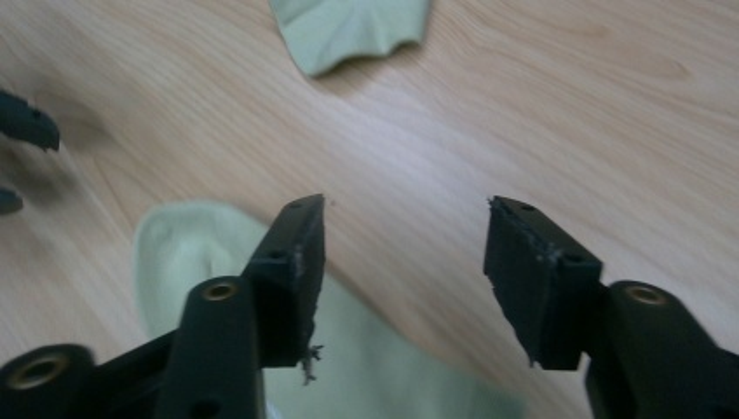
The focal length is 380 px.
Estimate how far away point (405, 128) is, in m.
0.190
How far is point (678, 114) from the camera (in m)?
0.179
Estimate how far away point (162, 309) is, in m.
0.163
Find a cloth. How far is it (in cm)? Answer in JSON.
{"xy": [335, 30], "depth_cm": 21.0}
